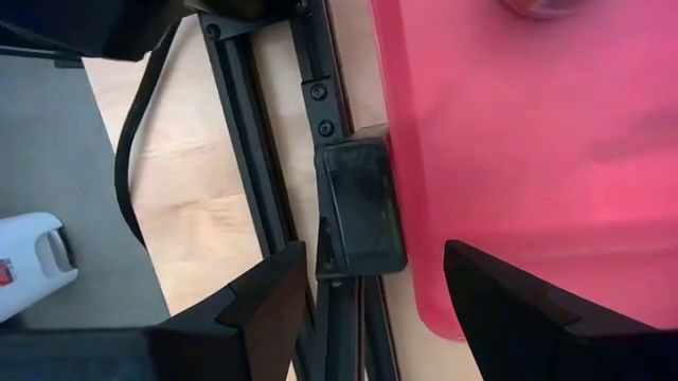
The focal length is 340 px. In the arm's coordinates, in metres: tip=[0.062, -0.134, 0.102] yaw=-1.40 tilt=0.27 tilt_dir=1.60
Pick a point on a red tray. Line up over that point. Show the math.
Red tray: at (533, 102)
Where the gripper would land: (388, 216)
Gap right in the image ≈ 0.067 m
Gap up in the image ≈ 0.041 m
Image right, in the arm's axes = (cos(yaw), sin(yaw)) = (cos(-1.40), sin(-1.40)) = (0.170, -0.985)
Image up, in the arm's axes = (-sin(yaw), cos(yaw)) = (0.985, 0.170)
Move = gap right * image right + gap up * image up = 0.067 * (0.170, -0.985) + 0.041 * (0.985, 0.170) = (0.052, -0.059) m
Goal = tip + move = (0.062, -0.134) + (0.052, -0.059) = (0.114, -0.193) m
Length of the move = sqrt(0.052^2 + (-0.059)^2) = 0.079 m
Lined up before moving (within 0.02 m)? 0.079 >= 0.02, so no
